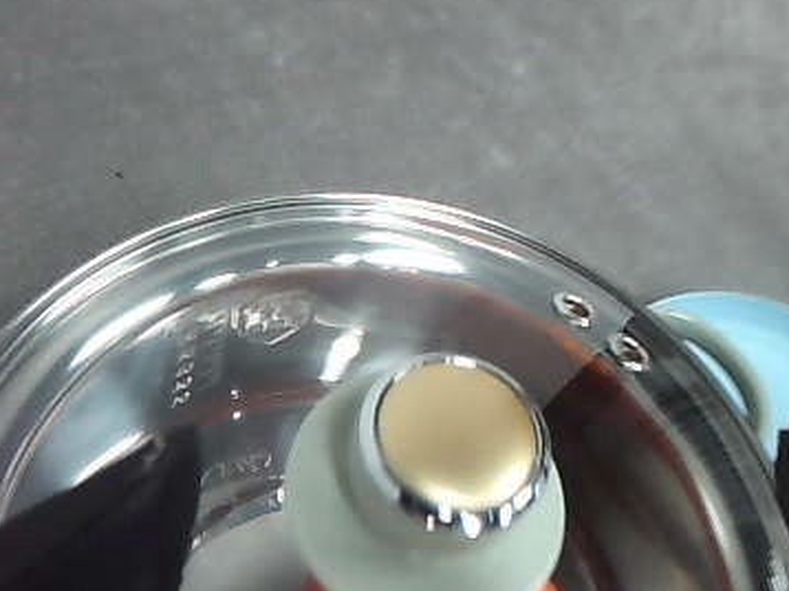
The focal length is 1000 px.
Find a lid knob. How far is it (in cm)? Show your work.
Position in the image: (455, 442)
Endpoints: (391, 377), (522, 508)
Apparent size = √((522 − 391)² + (508 − 377)²) = 185 px
Real size ≈ 4.3 cm
Depth = focal length × real size ÷ apparent size = 1000 × 4.3 ÷ 185 = 23.2 cm
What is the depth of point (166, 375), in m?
0.31
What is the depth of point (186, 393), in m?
0.32
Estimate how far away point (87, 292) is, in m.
0.29
